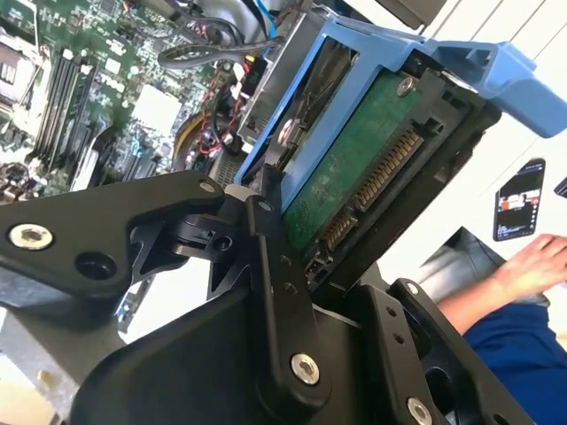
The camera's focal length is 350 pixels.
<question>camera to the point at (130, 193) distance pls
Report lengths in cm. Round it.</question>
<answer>9 cm or so.</answer>
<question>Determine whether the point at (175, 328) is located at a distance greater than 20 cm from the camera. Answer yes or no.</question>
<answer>no</answer>
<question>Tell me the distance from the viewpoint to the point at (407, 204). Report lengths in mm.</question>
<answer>Approximately 94 mm.</answer>
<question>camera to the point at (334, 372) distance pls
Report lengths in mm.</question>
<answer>Roughly 79 mm.</answer>
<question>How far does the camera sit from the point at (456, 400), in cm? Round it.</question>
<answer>Roughly 9 cm from the viewpoint.</answer>
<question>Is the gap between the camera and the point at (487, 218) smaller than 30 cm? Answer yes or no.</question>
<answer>no</answer>
